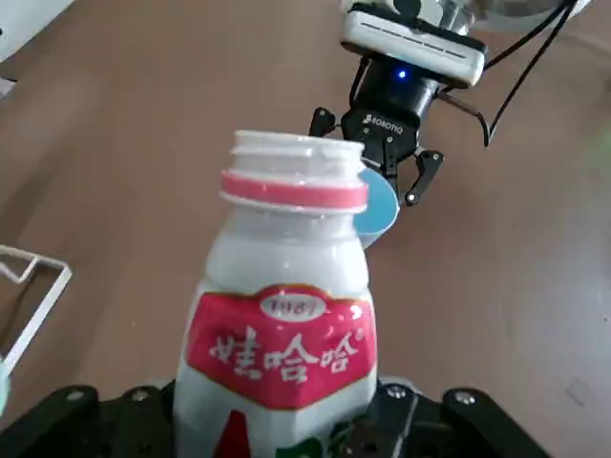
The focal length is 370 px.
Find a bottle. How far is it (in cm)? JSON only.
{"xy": [279, 367], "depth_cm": 8.4}
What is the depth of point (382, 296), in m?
0.377
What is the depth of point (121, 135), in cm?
40.4
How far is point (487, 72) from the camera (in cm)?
65.3
